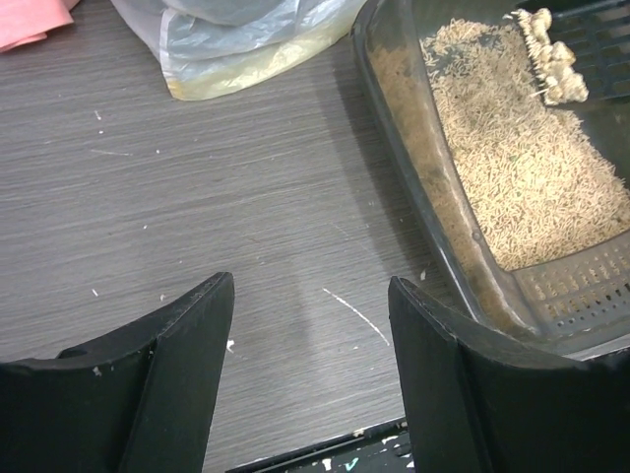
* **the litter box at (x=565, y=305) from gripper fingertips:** 9.5 in
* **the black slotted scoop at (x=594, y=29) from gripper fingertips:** 16.3 in
